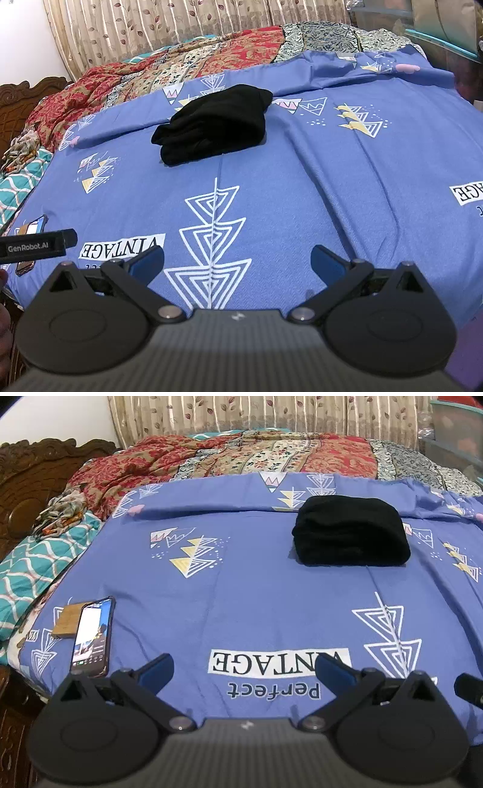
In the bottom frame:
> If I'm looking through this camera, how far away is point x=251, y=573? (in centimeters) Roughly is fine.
36 centimeters
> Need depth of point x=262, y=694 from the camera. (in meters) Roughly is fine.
0.22 meters
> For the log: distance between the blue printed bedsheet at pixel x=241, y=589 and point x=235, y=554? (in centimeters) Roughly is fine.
9 centimeters
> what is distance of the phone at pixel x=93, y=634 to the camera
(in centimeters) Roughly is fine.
29 centimeters
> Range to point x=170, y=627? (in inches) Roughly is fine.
12 inches
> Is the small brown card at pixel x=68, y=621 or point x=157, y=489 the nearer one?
the small brown card at pixel x=68, y=621
